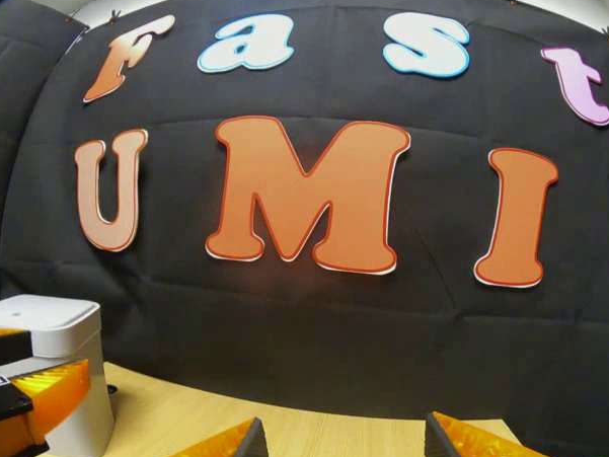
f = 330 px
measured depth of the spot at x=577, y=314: 18.9 inches
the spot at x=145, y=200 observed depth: 25.8 inches
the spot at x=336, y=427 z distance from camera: 22.0 inches
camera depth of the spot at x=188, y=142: 25.0 inches
